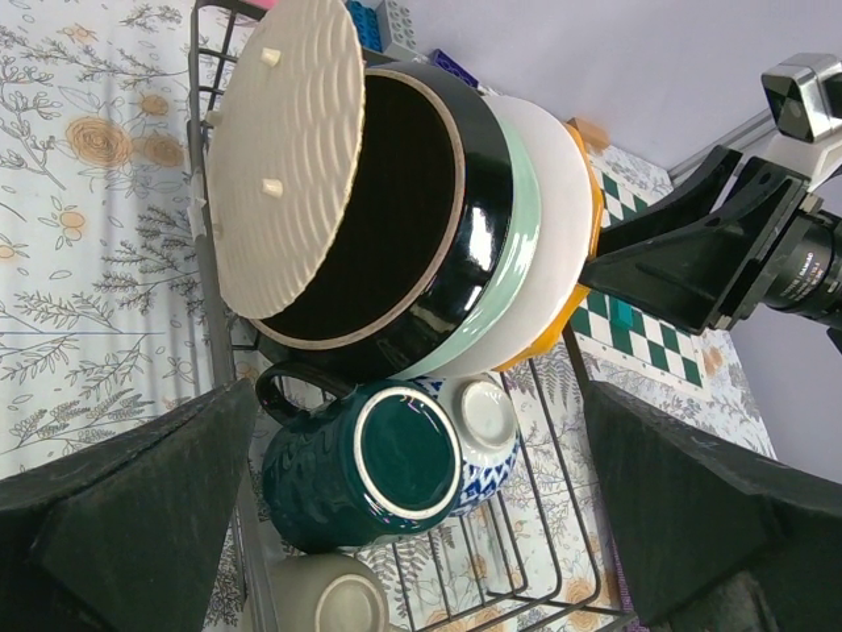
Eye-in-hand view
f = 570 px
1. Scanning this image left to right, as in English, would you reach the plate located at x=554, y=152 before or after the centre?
after
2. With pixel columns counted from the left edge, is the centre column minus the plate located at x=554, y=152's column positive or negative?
negative
